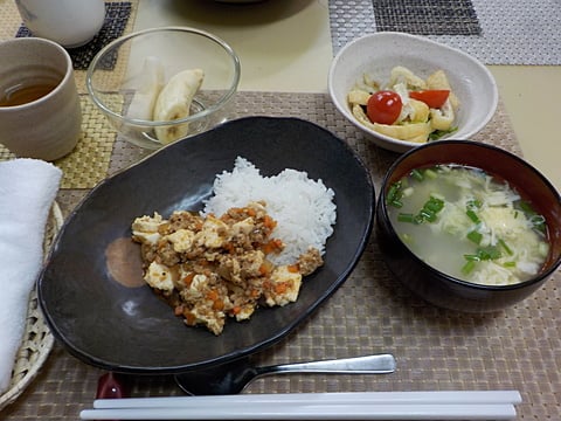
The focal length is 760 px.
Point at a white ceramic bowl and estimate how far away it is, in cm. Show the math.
Pixel: (421, 64)
Edges: (332, 62), (498, 96)
Size in the image = sqrt((498 - 332)^2 + (96 - 62)^2) = 169 px
Actual size ≈ 12.6 cm
Distance = focal length * actual size / size in the image = 760 * 12.6 / 169 = 56.7 cm
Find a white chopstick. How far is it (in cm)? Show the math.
Pixel: (325, 398)
Edges: (94, 401), (521, 398)
Size in the image = sqrt((521 - 94)^2 + (401 - 398)^2) = 427 px
Actual size ≈ 21.7 cm
Distance = focal length * actual size / size in the image = 760 * 21.7 / 427 = 38.6 cm
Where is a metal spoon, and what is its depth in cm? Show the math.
Pixel: (248, 373)
Edges: (175, 380), (393, 361)
Size in the image = sqrt((393 - 175)^2 + (380 - 361)^2) = 219 px
Actual size ≈ 12.2 cm
Distance = focal length * actual size / size in the image = 760 * 12.2 / 219 = 42.3 cm
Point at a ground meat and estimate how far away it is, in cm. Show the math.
Pixel: (219, 263)
Edges: (142, 254), (319, 266)
Size in the image = sqrt((319 - 142)^2 + (266 - 254)^2) = 177 px
Actual size ≈ 10.6 cm
Distance = focal length * actual size / size in the image = 760 * 10.6 / 177 = 45.5 cm
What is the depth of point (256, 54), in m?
0.64
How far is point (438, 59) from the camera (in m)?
0.57
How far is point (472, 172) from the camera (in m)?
0.49
